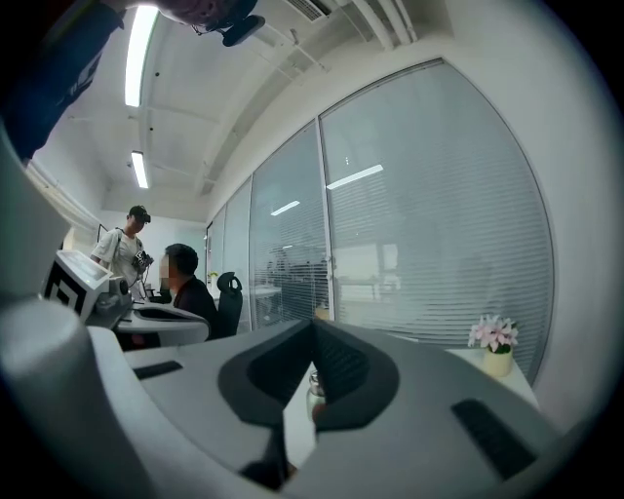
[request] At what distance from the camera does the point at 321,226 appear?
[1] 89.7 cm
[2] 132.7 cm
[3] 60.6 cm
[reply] [1]
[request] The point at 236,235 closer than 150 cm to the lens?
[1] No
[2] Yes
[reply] [1]
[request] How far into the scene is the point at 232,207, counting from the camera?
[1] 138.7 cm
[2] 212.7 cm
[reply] [2]
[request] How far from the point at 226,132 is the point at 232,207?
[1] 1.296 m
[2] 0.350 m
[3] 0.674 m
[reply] [1]
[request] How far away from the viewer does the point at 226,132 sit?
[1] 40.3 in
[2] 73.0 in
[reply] [2]
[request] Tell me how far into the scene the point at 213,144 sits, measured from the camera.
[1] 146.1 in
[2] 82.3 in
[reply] [2]
